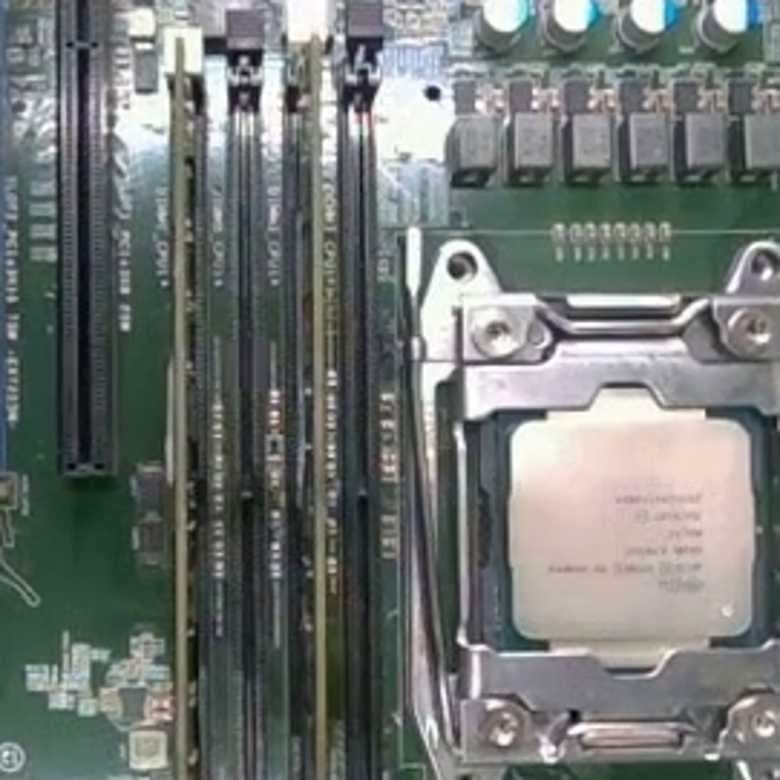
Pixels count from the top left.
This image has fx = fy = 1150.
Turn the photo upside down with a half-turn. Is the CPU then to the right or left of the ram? left
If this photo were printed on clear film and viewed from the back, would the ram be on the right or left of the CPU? right
